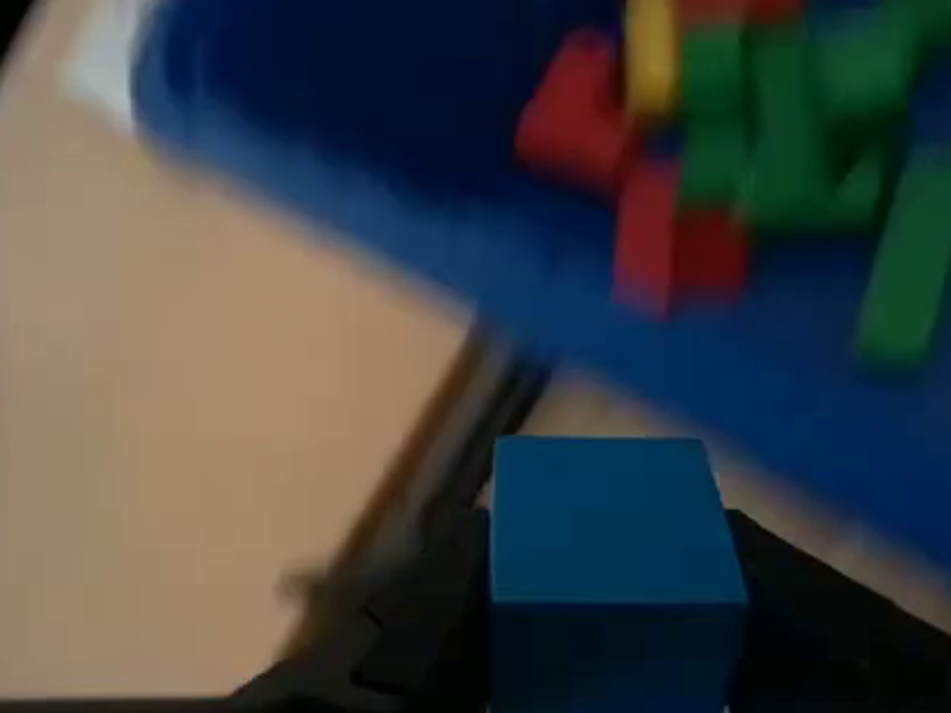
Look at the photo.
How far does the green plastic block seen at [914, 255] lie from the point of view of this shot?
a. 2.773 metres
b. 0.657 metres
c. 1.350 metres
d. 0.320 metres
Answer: d
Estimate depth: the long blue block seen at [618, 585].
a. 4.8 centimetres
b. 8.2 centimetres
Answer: b
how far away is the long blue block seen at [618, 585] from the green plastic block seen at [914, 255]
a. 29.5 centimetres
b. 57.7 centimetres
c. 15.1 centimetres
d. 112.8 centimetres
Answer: a
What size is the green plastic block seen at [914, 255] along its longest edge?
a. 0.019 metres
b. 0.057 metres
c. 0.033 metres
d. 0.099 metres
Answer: d
